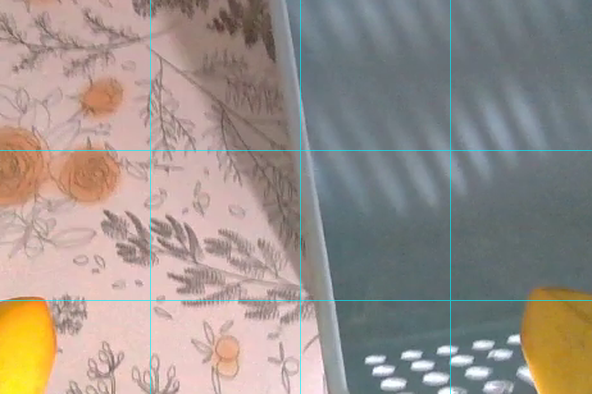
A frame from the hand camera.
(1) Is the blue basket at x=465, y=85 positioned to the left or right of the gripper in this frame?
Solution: Right.
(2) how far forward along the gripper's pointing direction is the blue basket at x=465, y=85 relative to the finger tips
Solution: 164 millimeters.
